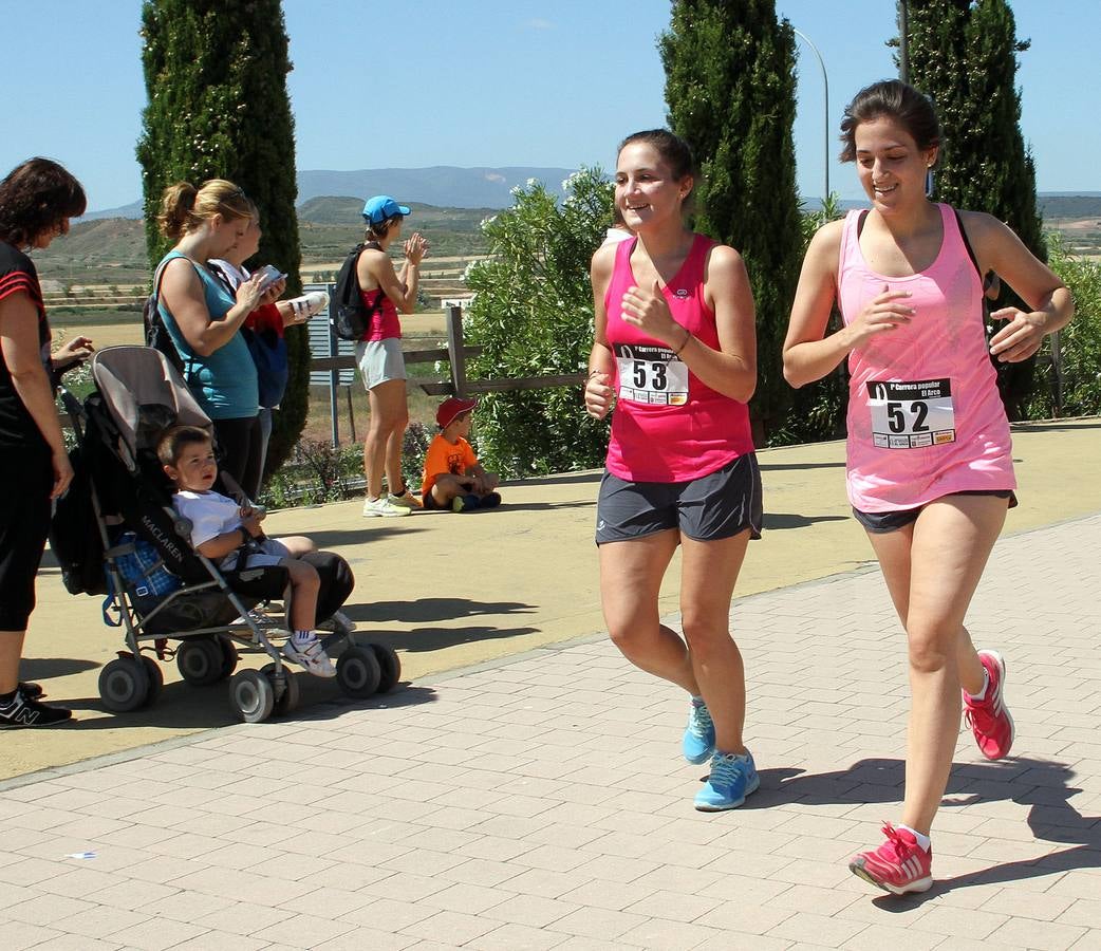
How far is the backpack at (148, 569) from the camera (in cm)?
638.7
